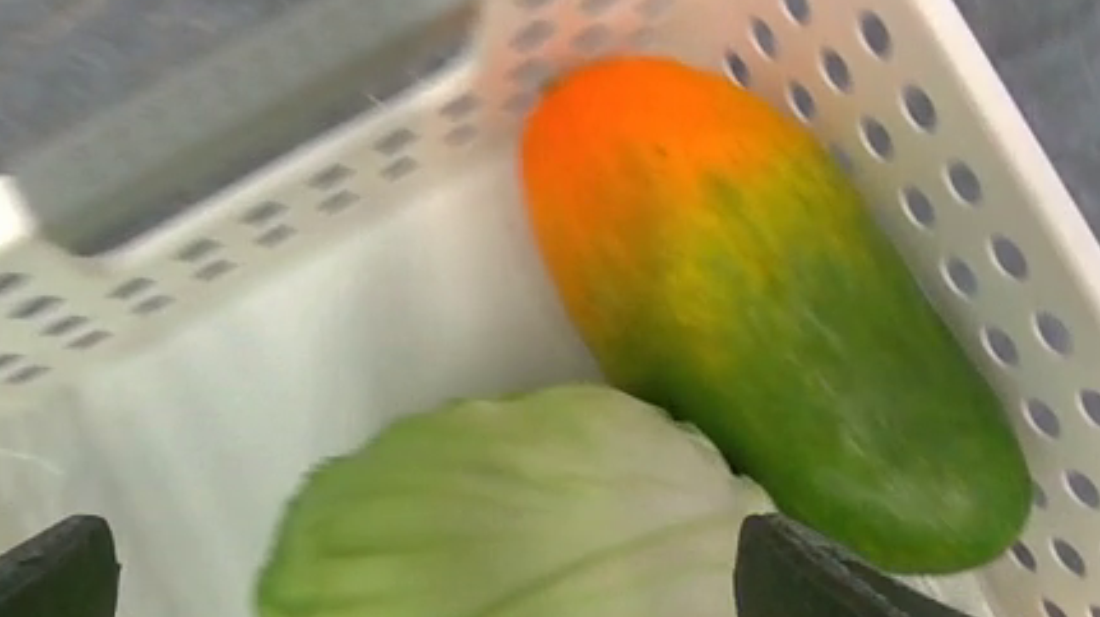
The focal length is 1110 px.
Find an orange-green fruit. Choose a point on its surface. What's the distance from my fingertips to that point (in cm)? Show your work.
Where the fingertips would meet: pixel (424, 536), depth: about 15.0 cm
Orange-green fruit: pixel (754, 317), depth: about 19.3 cm
Forward = object depth - fingertip depth = 19.3 - 15.0 = 4.3 cm
Right of the fingertips: about 5.7 cm
Down from the fingertips: about -3.3 cm
Distance = sqrt(forward^2 + right^2 + down^2) = sqrt(4.3^2 + 5.7^2 + (-3.3)^2) = 7.9 cm
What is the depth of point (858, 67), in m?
0.191
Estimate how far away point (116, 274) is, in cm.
20.2
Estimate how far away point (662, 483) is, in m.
0.183
